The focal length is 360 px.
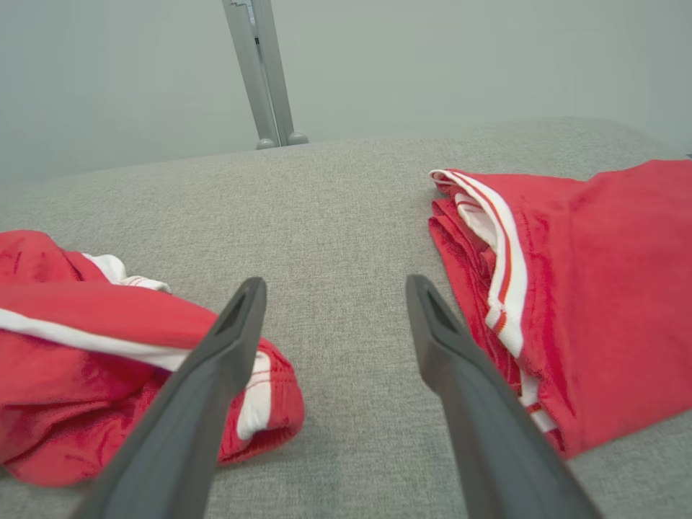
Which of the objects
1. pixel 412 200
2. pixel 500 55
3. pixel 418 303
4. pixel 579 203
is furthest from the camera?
pixel 500 55

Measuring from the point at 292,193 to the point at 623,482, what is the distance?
251 millimetres

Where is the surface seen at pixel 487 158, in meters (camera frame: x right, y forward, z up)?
(0.121, 0.310, 0.086)

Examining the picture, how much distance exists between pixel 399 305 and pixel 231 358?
12.9cm

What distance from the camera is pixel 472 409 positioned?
0.070 metres

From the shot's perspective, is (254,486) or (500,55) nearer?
(254,486)

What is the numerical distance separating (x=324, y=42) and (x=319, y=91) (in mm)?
79

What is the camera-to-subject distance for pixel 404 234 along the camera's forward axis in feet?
0.780

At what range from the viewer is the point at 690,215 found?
0.668ft

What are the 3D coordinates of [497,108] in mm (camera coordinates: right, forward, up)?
(290, 692, 288)

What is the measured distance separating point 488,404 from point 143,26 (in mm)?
707

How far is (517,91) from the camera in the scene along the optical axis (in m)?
0.673

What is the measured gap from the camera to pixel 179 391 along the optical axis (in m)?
0.069

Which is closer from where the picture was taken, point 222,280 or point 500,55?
point 222,280

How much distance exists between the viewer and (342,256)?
22.7cm

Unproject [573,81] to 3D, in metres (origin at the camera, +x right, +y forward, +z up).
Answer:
(0.421, 0.671, 0.329)

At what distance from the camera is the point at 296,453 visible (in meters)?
0.148

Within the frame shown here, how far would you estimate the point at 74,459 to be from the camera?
126mm

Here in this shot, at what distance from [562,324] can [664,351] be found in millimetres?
44

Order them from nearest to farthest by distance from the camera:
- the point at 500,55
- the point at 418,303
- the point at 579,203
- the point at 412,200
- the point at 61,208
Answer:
the point at 418,303, the point at 579,203, the point at 412,200, the point at 61,208, the point at 500,55

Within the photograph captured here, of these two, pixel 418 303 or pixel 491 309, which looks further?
pixel 491 309

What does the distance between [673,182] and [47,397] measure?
0.357 meters

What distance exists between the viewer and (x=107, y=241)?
0.258 metres
